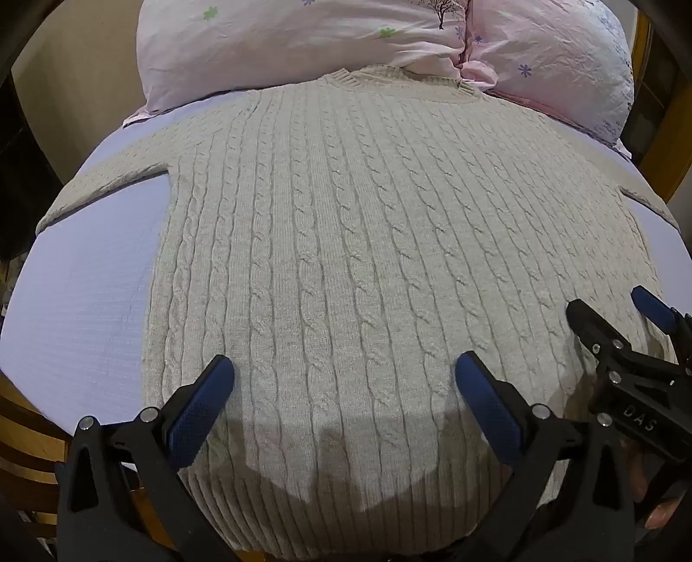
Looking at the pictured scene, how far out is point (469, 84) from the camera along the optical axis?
0.282 metres

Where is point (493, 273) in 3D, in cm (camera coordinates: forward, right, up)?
(13.4, 8.5, 0.8)

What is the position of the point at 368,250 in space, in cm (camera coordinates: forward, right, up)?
(14.1, 1.4, 2.0)

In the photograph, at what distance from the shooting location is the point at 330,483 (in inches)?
3.44

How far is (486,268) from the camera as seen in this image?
13.5 cm

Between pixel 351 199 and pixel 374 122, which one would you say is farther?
pixel 374 122

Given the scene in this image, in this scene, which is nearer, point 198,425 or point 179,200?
point 198,425

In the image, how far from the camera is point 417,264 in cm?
13.7

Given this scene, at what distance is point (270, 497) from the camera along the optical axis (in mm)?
83

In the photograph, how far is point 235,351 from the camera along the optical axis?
0.113 metres

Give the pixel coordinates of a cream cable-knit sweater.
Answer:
(346, 242)

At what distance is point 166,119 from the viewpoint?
10.58 inches

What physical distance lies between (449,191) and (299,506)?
201 mm

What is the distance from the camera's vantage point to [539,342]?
113 millimetres

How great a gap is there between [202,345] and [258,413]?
4.3 cm

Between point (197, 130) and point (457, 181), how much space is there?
268mm

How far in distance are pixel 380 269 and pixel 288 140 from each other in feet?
0.486

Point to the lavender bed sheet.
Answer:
(87, 294)

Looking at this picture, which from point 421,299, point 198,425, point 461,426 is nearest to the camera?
point 198,425
